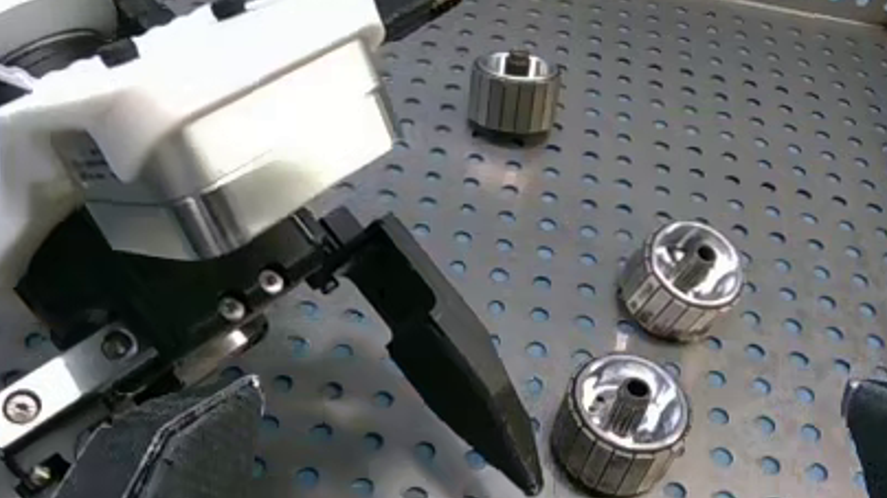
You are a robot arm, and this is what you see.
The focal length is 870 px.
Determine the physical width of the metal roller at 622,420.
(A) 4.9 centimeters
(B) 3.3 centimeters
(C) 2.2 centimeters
B
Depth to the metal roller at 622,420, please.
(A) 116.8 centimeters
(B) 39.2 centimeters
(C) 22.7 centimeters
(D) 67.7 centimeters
C
